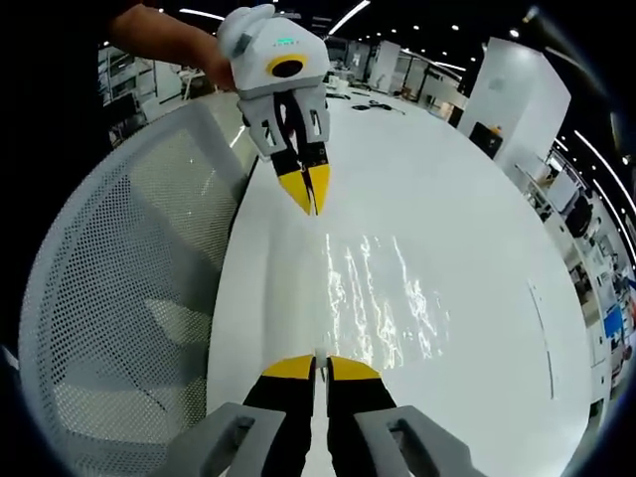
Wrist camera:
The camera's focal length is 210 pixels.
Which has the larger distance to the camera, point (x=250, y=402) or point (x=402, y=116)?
Point (x=402, y=116)

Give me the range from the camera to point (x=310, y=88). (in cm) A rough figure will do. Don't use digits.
Fifteen centimetres

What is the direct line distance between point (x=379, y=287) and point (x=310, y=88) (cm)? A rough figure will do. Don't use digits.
Twenty-three centimetres

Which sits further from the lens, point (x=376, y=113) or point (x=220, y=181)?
Point (x=376, y=113)

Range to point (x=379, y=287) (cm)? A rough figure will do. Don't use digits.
Twenty-four centimetres

